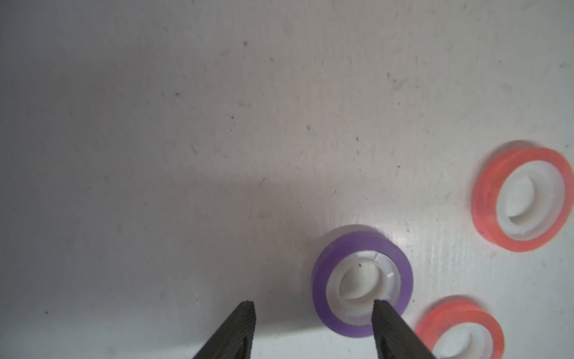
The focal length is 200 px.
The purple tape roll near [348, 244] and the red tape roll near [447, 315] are 2.9 in apart.
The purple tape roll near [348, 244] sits 4.0 in from the camera.
